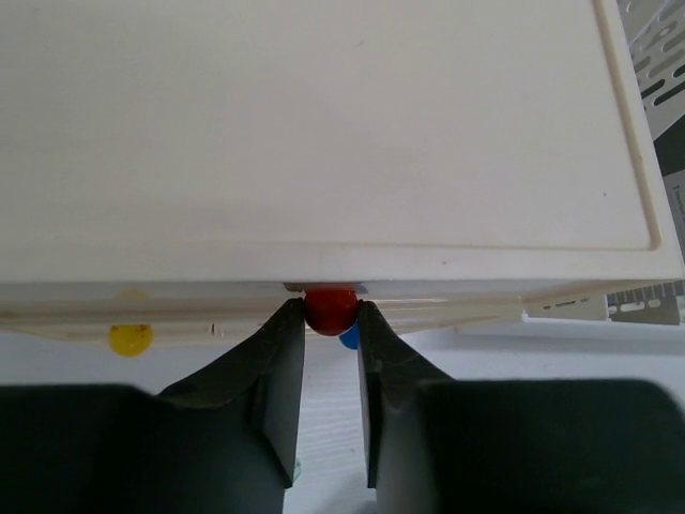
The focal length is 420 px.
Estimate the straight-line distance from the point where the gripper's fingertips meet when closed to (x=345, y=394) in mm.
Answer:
209

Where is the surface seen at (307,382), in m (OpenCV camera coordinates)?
(-0.030, 0.095, 0.331)

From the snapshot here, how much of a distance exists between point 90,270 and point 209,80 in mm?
57

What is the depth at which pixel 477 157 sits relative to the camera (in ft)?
0.424

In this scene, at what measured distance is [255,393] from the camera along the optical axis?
0.075 m

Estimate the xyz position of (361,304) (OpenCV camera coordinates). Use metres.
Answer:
(0.005, 0.014, 0.137)

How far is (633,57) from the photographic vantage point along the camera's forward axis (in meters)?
0.323

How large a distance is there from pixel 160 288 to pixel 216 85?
0.179 feet

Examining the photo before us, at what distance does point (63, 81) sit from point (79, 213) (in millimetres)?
35

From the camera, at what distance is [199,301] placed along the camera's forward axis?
4.88 inches

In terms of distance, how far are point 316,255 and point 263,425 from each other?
0.141ft

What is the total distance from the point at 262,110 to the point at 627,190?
0.413 feet

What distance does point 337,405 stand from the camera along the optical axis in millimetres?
334

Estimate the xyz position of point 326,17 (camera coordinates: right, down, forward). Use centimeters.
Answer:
(-0.6, -7.4, 12.5)

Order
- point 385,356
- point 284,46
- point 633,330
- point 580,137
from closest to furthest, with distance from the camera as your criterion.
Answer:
1. point 385,356
2. point 284,46
3. point 580,137
4. point 633,330

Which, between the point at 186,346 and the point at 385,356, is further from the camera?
the point at 186,346

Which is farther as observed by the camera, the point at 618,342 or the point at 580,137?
the point at 618,342

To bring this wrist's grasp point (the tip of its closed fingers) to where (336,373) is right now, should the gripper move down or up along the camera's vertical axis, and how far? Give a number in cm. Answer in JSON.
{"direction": "down", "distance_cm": 7.3}

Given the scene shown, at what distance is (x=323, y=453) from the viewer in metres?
0.322

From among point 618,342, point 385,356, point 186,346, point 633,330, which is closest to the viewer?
point 385,356

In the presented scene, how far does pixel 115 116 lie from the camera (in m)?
0.099

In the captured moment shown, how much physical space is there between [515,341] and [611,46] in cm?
29.2

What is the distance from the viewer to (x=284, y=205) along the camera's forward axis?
0.107 m

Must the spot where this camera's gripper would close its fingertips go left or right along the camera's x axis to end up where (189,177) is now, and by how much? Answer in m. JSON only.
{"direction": "left", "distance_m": 0.031}

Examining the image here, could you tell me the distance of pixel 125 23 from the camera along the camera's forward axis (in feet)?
0.348

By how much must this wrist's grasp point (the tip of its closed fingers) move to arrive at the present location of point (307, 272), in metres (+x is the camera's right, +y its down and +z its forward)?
(-0.004, -0.014, -0.045)
